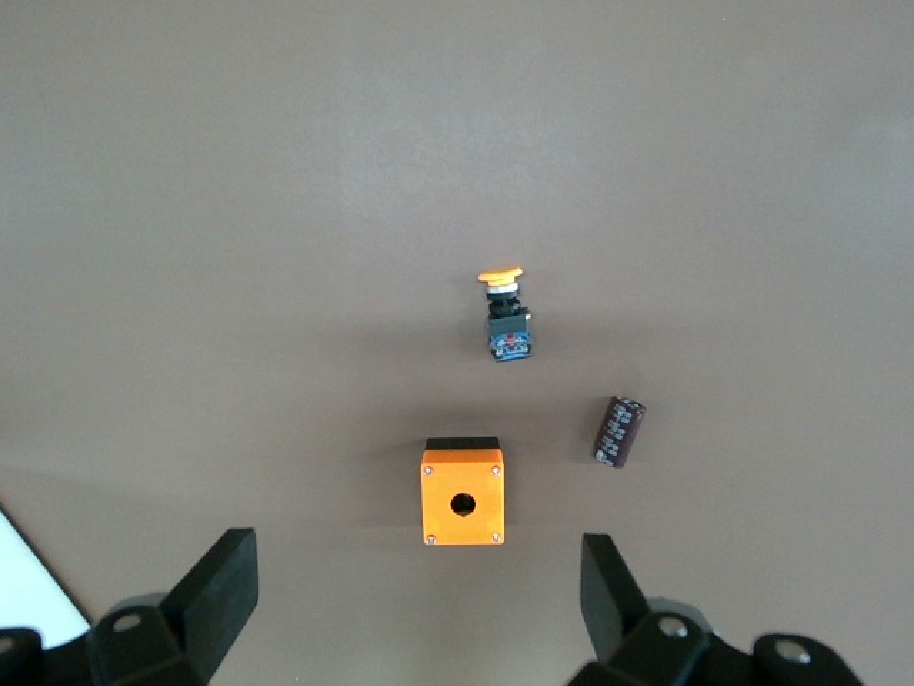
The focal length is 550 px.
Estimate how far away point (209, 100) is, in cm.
47.4
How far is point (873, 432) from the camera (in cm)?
53.2
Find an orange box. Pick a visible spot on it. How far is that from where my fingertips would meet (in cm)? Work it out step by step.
Where the fingertips would meet: pixel (424, 546), depth ≈ 16.4 cm
Orange box: pixel (461, 472), depth ≈ 47.9 cm
Ahead = object depth - fingertip depth = 47.9 - 16.4 = 31.5 cm
Right of the fingertips ≈ 1.2 cm
Down from the fingertips ≈ 5.0 cm
Straight-line distance = √(ahead² + right² + down²) = √(31.5² + 1.2² + 5.0²) = 31.9 cm
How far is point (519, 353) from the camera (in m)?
0.491
